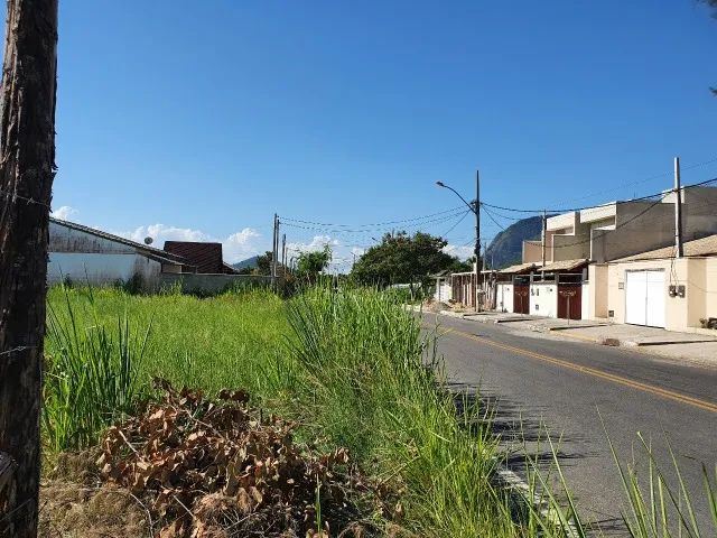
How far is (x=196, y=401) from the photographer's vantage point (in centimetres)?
464

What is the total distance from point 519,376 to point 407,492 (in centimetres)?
931

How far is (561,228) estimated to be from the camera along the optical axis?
50469 mm

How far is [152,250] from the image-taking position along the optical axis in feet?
143

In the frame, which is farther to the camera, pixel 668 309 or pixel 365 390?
pixel 668 309

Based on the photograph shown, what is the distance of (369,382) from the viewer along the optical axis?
5918mm

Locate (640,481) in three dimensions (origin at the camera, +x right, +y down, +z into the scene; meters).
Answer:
(2.50, 1.88, 5.77)

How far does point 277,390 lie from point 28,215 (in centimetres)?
385

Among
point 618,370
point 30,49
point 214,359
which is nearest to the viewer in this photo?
point 30,49

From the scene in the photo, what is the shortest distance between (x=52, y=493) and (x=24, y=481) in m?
1.00

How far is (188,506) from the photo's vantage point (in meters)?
3.48

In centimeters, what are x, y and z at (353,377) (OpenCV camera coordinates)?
(-5, 102, 611)

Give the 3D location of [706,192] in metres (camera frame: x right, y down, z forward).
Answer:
(21.43, -4.73, 40.06)

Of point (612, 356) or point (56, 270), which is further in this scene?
point (56, 270)

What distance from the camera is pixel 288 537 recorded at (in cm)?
326

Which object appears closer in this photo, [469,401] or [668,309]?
[469,401]

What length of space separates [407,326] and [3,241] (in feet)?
15.4

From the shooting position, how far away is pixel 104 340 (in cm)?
479

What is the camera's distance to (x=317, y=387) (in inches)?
254

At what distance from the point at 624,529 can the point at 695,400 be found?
7263 millimetres

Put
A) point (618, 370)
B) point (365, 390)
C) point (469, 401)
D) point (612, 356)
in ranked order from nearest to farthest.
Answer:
point (365, 390)
point (469, 401)
point (618, 370)
point (612, 356)

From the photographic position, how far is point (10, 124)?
2.90 metres

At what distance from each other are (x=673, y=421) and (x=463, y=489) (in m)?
6.24
